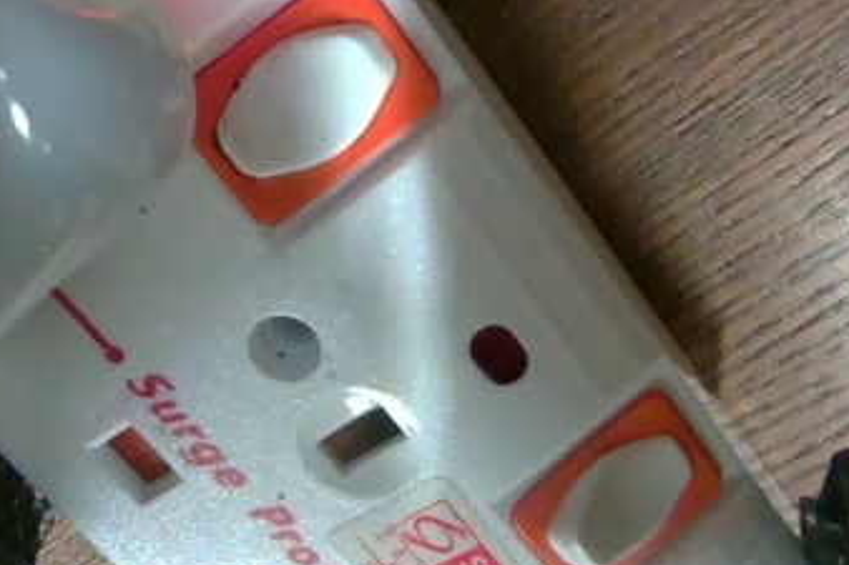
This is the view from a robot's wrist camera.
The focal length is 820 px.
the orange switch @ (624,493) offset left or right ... 21mm to the right
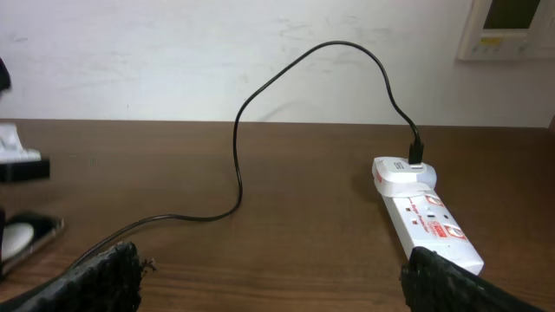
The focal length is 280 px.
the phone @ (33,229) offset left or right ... 283mm to the left
